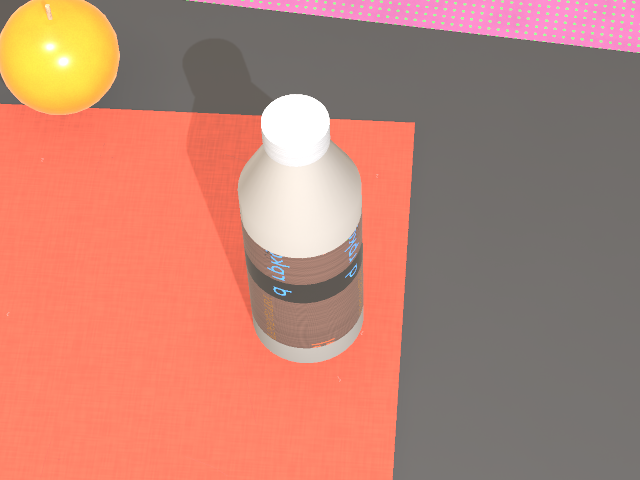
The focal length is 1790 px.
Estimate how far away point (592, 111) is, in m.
0.982
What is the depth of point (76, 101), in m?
0.958
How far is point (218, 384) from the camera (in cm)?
89.3
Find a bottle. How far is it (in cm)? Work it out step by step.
Position in the image: (302, 234)
Opposite edges: (242, 229), (361, 227)
Size in the image = √((361 − 242)² + (229 − 227)²) = 119 px
Physical size ≈ 5.5 cm
Depth = focal length × physical size / size in the image = 1790 × 5.5 / 119 = 82.7 cm
